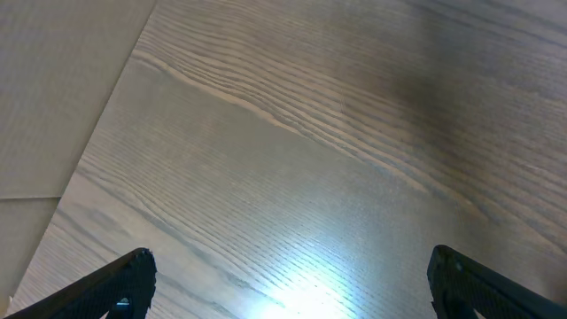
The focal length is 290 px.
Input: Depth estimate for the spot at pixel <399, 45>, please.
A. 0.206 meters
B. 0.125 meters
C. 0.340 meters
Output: C
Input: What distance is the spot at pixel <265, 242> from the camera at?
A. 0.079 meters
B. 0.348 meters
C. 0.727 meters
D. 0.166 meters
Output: B
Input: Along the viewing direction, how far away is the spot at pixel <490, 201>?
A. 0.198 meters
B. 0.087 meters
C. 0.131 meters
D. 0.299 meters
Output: D
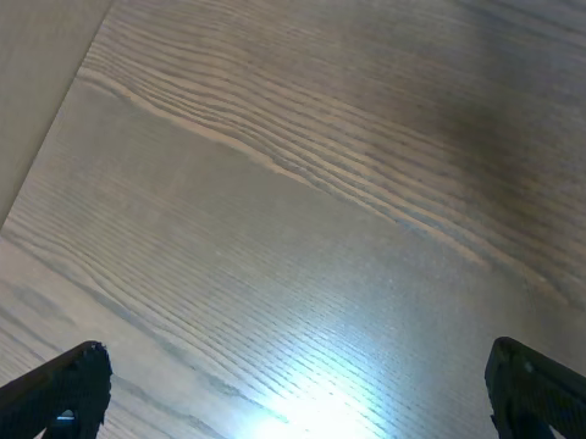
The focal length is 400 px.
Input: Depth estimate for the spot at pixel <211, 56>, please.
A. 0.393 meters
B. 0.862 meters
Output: A
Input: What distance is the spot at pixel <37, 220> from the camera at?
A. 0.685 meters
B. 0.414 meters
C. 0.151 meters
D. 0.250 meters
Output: B
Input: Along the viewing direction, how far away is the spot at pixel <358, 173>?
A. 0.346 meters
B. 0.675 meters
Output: A
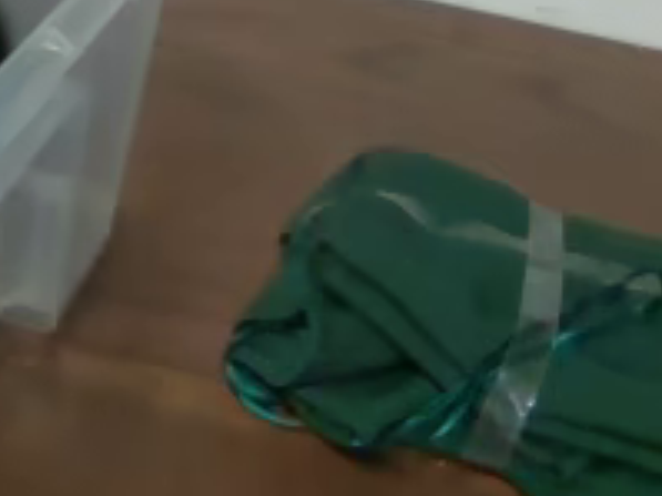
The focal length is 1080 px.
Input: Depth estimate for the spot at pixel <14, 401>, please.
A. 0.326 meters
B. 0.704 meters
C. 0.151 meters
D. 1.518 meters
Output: A
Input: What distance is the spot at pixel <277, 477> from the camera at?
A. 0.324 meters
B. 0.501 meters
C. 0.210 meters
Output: A
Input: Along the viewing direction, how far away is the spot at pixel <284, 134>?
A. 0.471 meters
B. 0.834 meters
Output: A
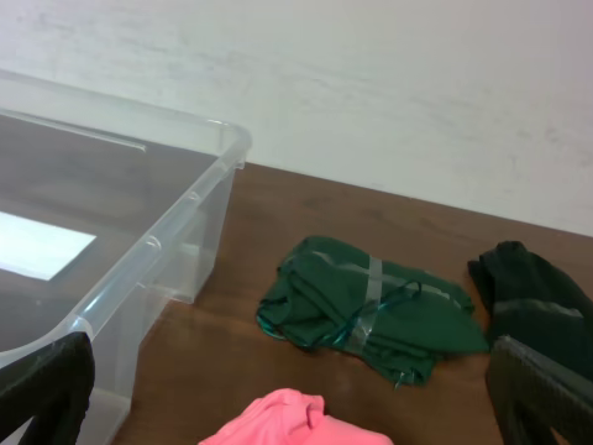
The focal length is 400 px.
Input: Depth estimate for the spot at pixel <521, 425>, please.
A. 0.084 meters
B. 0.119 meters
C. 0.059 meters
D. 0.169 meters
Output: A
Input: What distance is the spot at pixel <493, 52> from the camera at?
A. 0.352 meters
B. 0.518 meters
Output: B
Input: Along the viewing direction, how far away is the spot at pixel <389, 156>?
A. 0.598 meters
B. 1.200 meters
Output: A
